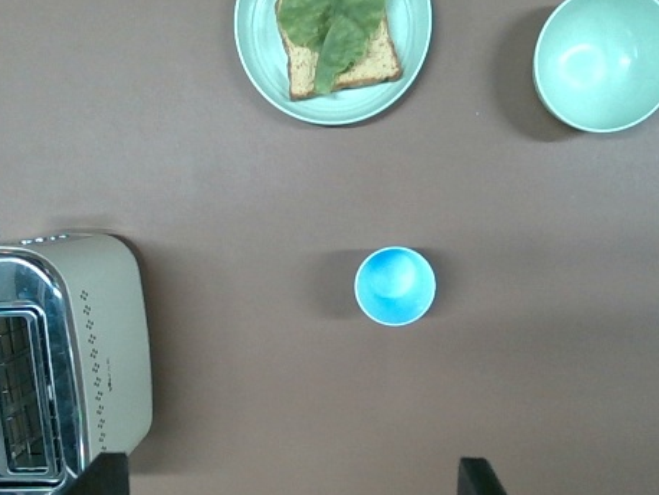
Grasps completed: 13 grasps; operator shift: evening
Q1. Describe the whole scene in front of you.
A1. I'm looking down at a grey-brown surface with a toaster at the left and a small blue cup near the middle. At the top there is a light teal plate holding bread with green leaves, and a matching bowl sits in the upper right corner. Two dark gripper tips show at the bottom edge.

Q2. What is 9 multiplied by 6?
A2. 9 multiplied by 6 is 54.

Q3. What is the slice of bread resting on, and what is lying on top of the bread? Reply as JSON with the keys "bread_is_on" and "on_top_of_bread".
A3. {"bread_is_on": "plate", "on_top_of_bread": "green leaves"}

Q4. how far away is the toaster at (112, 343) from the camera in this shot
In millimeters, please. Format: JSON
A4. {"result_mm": 532}

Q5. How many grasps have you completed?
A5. I have completed 13 grasps.

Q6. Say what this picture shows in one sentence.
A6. It shows a tabletop seen from above with a toaster, a small blue cup, a bowl, and a plate of bread topped with green leaves.

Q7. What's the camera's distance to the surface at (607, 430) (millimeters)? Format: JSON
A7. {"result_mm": 621}

